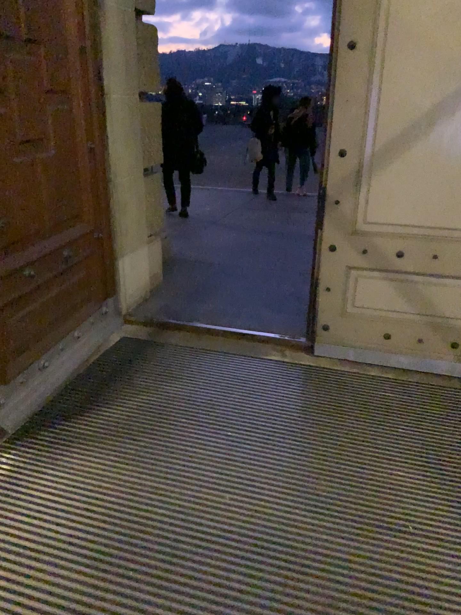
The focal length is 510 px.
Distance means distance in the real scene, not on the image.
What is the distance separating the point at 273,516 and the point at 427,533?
0.57 m

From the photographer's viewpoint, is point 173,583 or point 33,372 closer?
point 173,583

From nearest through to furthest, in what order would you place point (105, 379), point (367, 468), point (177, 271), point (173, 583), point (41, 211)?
1. point (173, 583)
2. point (367, 468)
3. point (41, 211)
4. point (105, 379)
5. point (177, 271)

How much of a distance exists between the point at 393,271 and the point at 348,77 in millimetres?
1084

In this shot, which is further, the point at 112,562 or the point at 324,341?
the point at 324,341

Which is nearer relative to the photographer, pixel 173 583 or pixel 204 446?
pixel 173 583

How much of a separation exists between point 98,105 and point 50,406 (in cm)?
175

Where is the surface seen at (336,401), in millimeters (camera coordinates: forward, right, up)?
(2738, 571, -537)

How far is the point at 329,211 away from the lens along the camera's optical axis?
116 inches

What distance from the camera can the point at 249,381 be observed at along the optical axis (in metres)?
2.91

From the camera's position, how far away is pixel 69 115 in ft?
9.04

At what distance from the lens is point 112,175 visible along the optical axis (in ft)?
10.9

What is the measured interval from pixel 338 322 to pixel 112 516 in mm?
1783

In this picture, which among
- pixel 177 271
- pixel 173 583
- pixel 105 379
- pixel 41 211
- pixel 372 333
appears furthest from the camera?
pixel 177 271

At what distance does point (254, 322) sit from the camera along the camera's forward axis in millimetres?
3582

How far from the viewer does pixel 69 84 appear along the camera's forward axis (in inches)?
107

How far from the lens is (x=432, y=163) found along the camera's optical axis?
8.77 ft

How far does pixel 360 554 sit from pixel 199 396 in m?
1.20

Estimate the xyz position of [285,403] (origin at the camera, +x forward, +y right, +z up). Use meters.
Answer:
(2.71, 0.30, -0.54)

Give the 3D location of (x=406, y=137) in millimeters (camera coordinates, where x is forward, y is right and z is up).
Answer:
(2674, 922, 856)

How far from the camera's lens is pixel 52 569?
5.74ft

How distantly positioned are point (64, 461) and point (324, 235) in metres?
1.84

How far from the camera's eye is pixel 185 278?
14.5 feet
